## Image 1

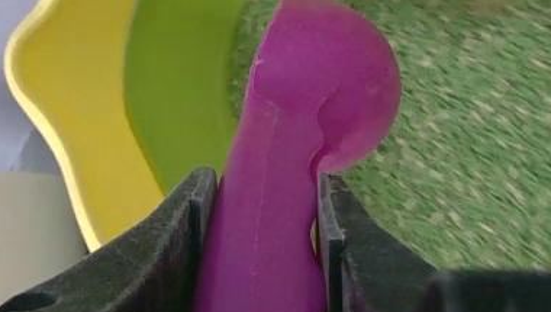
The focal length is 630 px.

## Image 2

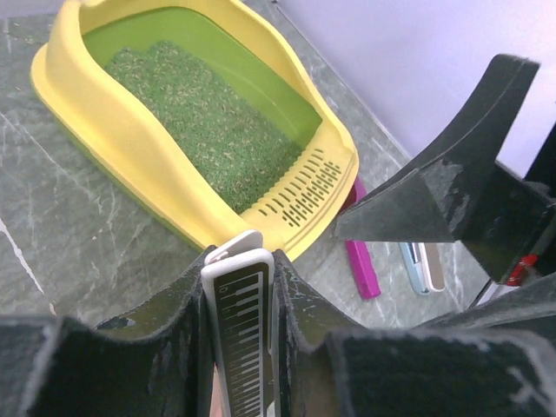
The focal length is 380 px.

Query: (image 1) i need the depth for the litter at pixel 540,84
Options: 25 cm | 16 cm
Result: 25 cm
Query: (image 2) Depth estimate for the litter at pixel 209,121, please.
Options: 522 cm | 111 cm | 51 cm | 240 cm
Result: 51 cm
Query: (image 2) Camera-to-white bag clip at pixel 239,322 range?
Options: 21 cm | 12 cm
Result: 12 cm
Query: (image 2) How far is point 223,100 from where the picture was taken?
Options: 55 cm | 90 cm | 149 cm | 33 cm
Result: 55 cm
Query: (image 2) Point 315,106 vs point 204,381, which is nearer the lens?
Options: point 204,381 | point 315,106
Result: point 204,381
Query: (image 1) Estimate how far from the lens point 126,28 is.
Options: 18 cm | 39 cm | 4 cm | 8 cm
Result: 39 cm
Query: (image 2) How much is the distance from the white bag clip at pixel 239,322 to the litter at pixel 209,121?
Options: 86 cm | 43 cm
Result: 43 cm
